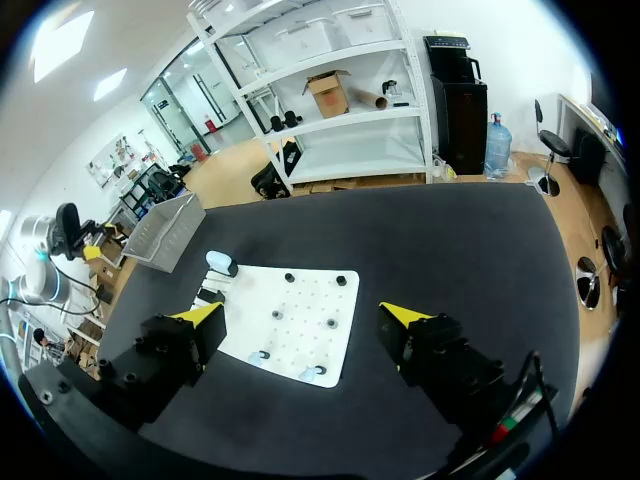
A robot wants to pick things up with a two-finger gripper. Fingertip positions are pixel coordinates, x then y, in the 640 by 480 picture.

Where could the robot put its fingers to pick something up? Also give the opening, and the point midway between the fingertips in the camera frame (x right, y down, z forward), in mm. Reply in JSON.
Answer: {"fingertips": [[222, 281], [229, 252]], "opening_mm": 61, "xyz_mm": [-146, 60, 357]}

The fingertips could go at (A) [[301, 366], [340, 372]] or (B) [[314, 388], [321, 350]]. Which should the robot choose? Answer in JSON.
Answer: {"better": "B", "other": "slips"}

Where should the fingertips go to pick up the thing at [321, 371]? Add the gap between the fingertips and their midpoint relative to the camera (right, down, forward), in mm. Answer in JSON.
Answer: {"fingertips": [[320, 357], [320, 382]], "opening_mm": 32, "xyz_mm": [15, 162, 213]}

